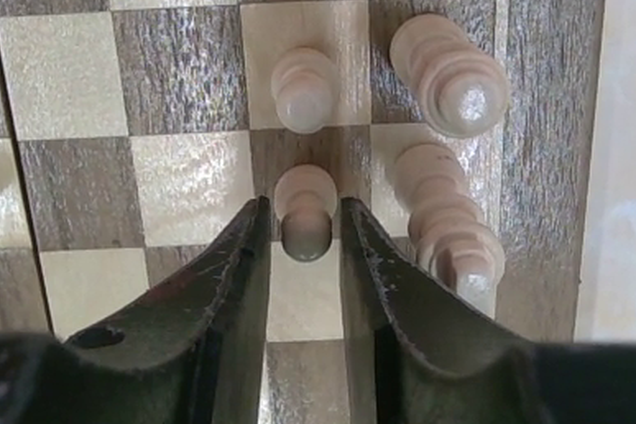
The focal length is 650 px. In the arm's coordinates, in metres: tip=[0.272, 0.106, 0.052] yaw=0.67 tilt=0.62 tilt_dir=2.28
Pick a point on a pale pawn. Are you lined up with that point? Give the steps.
Pale pawn: pixel (306, 229)
Spot straight below the gripper: (305, 212)
Offset right in the image ≈ 0.000 m
Offset up in the image ≈ -0.001 m
Image right, in the arm's axes = (cos(yaw), sin(yaw)) = (cos(0.67), sin(0.67)) = (0.784, 0.621)
Image up, in the arm's axes = (-sin(yaw), cos(yaw)) = (-0.621, 0.784)
Move = offset right × image right + offset up × image up = 0.000 × (0.784, 0.621) + (-0.001) × (-0.621, 0.784) = (0.001, -0.001) m
Goal = tip + move = (0.272, 0.106) + (0.001, -0.001) = (0.273, 0.105) m
Distance to move = √(0.001² + (-0.001)²) = 0.001 m
Lined up (within 0.02 m)? 0.001 < 0.02, so yes
